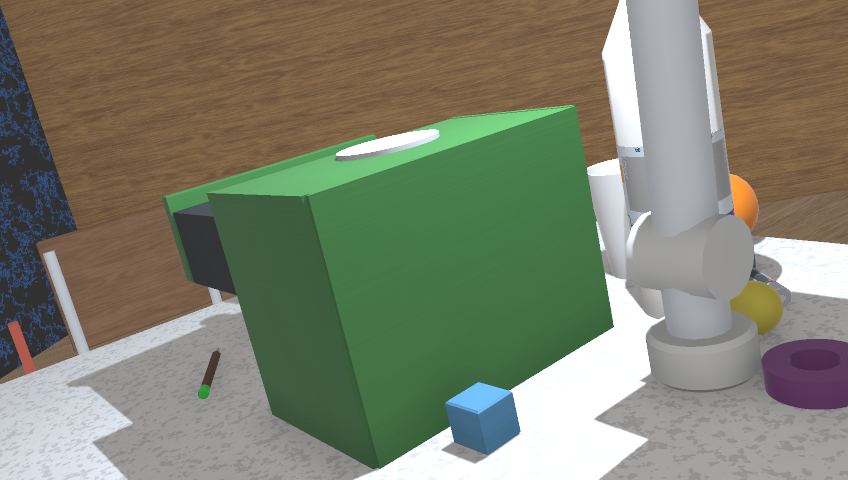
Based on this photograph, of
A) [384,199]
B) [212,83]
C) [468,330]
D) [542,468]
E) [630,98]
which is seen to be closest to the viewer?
[542,468]

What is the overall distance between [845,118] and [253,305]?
3778mm

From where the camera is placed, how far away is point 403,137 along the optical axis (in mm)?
649

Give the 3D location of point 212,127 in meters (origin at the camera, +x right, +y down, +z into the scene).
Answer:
(-1.168, -0.621, 4.233)

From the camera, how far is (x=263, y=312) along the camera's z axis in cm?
59.9

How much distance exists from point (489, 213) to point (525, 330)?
4.02 inches

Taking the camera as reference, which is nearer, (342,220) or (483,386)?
(342,220)

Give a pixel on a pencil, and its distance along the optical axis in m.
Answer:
[209,375], 0.758 m

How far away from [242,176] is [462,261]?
301 millimetres

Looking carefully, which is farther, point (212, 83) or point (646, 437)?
point (212, 83)

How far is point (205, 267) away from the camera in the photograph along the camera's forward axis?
705mm

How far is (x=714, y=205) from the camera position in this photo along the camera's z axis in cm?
52.1

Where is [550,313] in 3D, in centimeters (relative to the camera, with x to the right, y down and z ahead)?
(10.3, 6.0, 62.7)

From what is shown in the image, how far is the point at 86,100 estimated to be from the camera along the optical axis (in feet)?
14.176

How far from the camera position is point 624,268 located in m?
0.780

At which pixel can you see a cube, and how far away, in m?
(483,417), 0.512 m

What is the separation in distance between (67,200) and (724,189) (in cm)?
454.9

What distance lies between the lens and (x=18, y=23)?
4262 mm

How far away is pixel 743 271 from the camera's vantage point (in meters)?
0.529
